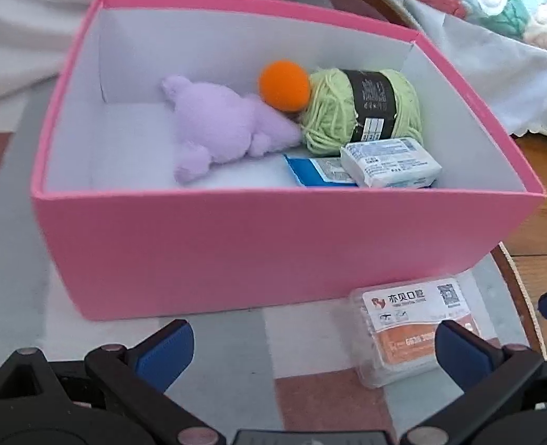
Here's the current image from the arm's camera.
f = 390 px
The distance from the camera to the spot at (507, 84) is 36.6 centimetres.
The depth of the spot at (377, 350) is 20.7 centimetres.
The camera sees the spot at (185, 426) at a depth of 6.3 centimetres.
Depth-wise, of the spot at (269, 69) and the spot at (451, 204), the nearer is the spot at (451, 204).
